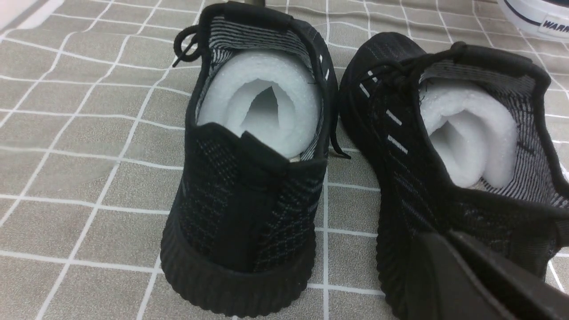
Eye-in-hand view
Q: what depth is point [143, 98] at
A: 328 mm
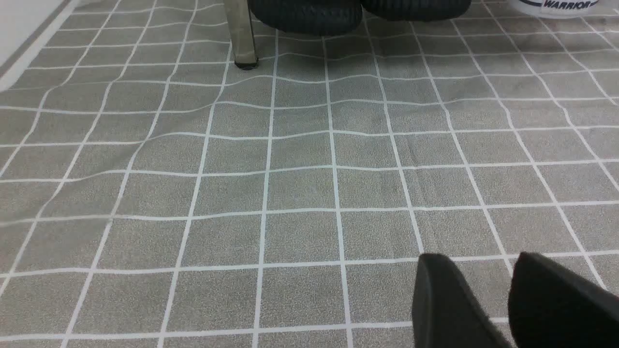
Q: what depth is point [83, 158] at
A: 321 mm
